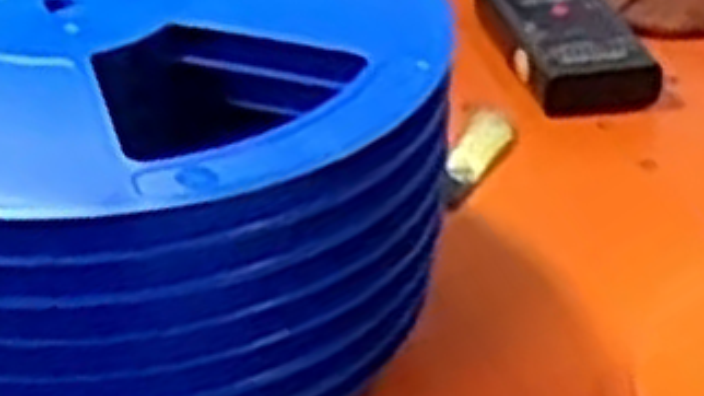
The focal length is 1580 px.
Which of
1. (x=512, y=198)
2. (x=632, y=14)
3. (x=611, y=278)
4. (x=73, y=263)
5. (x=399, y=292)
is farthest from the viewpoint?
(x=632, y=14)

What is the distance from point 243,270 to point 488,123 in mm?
348

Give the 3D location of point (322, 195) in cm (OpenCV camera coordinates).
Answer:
(-1.1, -0.1, 56.8)

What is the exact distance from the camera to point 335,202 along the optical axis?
57.3cm

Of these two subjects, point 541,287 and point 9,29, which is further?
point 541,287

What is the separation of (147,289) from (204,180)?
4.3 cm

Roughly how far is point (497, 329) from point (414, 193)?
13.5 centimetres

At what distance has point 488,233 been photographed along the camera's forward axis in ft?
2.67

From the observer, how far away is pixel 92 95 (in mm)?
595

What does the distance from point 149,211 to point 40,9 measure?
165mm

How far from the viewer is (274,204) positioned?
55.3cm

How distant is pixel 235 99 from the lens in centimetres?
66.6

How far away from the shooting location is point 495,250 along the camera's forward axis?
0.80 metres

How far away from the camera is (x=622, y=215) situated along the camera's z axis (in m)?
0.82

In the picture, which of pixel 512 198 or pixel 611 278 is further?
pixel 512 198

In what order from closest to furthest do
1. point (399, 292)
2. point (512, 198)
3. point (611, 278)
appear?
point (399, 292) < point (611, 278) < point (512, 198)

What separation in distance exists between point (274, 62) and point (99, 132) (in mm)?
106

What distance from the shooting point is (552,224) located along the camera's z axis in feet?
2.69

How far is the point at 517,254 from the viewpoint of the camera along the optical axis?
2.595 feet

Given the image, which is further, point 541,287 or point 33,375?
point 541,287

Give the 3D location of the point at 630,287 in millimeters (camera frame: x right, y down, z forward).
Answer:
(127, 41, 736)

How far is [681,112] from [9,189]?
49.6cm

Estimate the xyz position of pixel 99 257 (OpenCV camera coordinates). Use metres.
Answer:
(-0.086, 0.020, 0.534)
